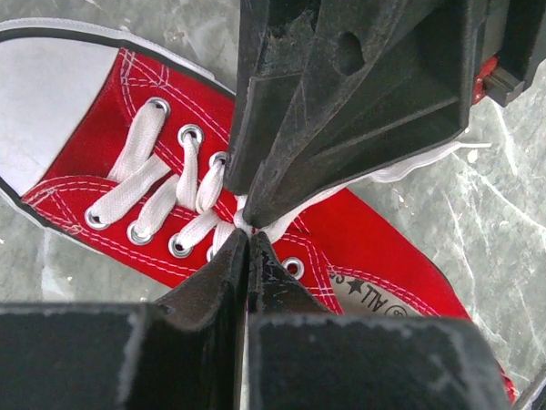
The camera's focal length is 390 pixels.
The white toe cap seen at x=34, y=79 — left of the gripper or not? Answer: yes
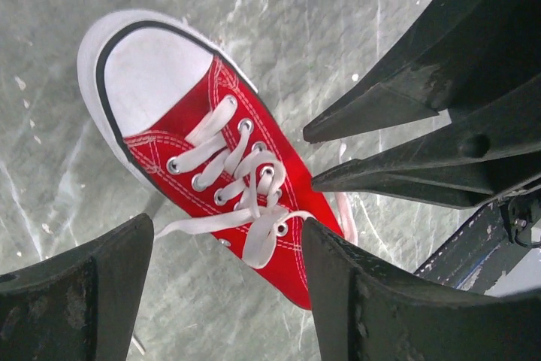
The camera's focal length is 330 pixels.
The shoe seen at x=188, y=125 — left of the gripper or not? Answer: yes
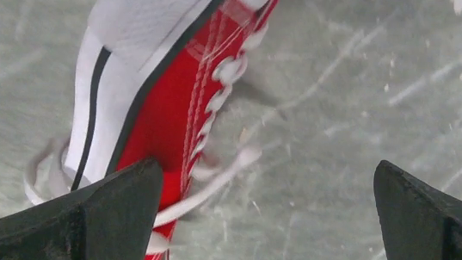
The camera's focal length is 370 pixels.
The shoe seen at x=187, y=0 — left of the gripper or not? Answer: yes
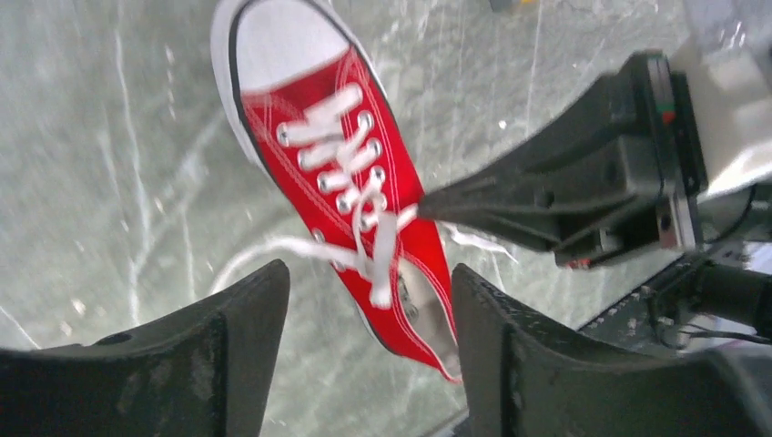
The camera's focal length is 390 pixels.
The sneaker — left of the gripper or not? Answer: yes
